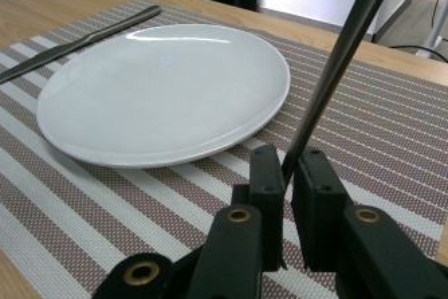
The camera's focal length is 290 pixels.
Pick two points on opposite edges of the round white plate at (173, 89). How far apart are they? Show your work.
Physical size ≈ 19.0 cm
Opposite edges: (37, 121), (289, 71)
Size in pixels = sqrt((289 - 37)^2 + (121 - 71)^2) = 257 px
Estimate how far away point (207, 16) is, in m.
0.369
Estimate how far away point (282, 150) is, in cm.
20.5
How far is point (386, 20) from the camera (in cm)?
159.3
